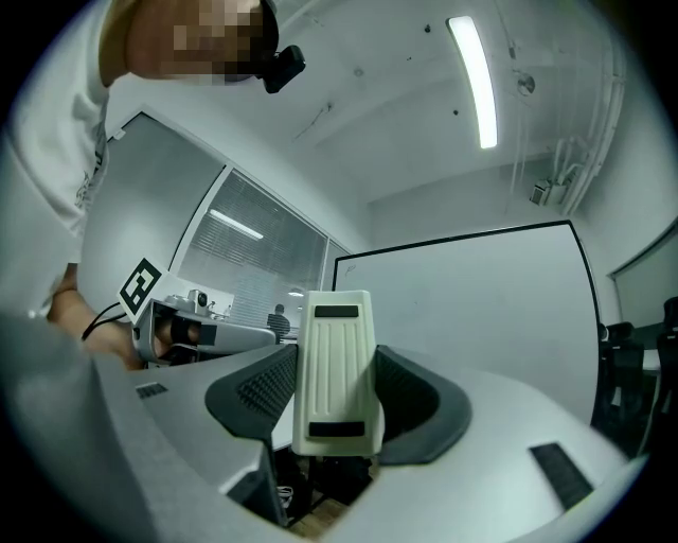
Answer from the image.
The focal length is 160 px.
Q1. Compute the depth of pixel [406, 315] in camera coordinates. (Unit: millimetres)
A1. About 613 millimeters from the camera.

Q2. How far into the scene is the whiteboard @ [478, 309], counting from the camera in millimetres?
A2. It's about 468 millimeters away.

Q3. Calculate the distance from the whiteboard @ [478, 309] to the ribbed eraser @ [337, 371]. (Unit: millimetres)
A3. About 639 millimeters apart.

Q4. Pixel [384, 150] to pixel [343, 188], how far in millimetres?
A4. They're about 847 millimeters apart.

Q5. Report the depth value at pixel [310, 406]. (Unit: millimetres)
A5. Approximately 80 millimeters.

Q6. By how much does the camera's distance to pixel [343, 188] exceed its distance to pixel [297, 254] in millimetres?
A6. About 850 millimeters further away.

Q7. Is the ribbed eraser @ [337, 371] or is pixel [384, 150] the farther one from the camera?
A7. Pixel [384, 150], I'd say.

